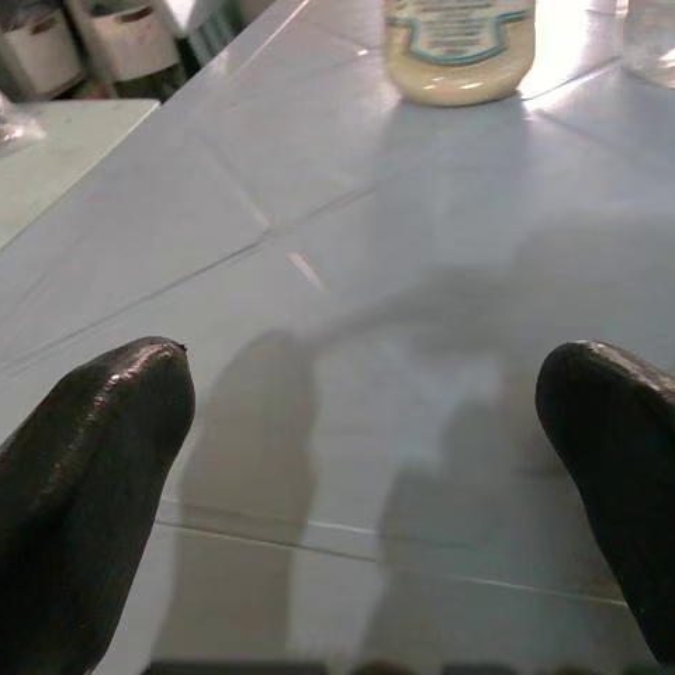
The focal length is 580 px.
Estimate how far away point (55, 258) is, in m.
0.190
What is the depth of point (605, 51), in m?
0.246
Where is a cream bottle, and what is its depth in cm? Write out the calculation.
Location: (460, 55)
Opposite edges: (384, 53), (533, 53)
Size in pixels = 533 - 384 = 149 px
Actual size ≈ 5.6 cm
Distance from the camera = focal length · actual size / size in pixels = 580 · 5.6 / 149 = 21.8 cm
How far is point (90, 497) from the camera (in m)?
0.066
